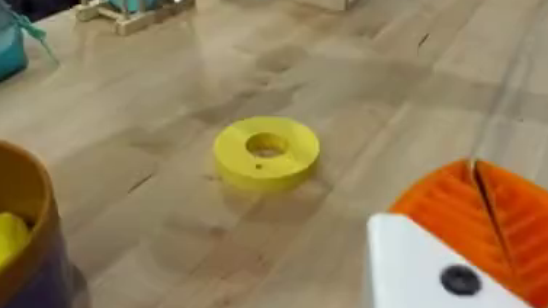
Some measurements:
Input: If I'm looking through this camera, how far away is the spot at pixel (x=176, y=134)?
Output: Around 49.4 centimetres.
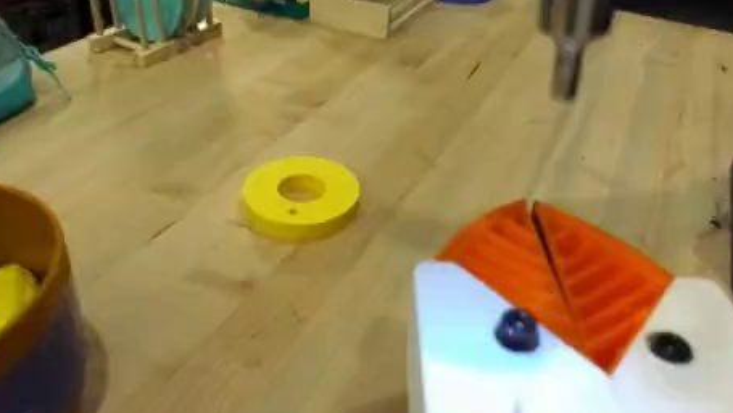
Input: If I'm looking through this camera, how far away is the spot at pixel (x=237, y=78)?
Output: Around 63.2 centimetres.
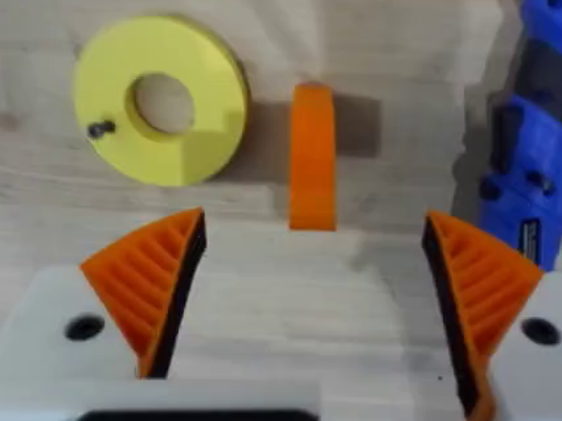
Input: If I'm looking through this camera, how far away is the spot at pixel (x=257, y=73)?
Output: Around 25.8 centimetres.
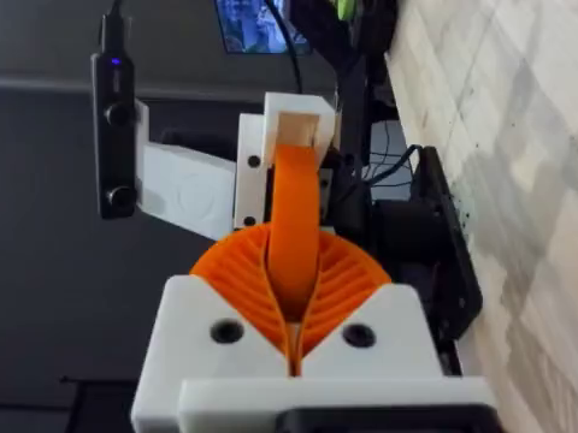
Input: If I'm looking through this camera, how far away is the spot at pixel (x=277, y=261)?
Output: Around 13.9 centimetres.
